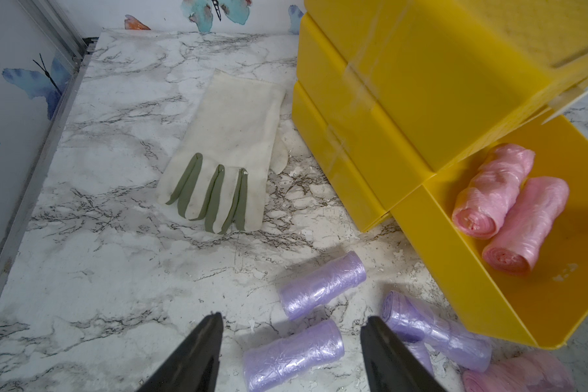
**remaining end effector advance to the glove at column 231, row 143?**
270 millimeters.

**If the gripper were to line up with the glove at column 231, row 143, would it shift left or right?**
Left.

